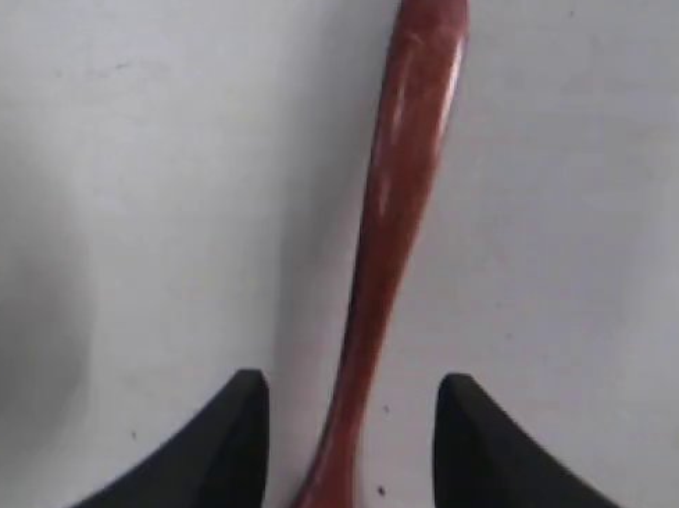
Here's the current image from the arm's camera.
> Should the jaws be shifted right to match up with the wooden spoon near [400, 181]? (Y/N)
Y.
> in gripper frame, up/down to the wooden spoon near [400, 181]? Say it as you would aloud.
Up by four centimetres.
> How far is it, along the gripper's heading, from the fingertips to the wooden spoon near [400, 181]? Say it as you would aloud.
Four centimetres.
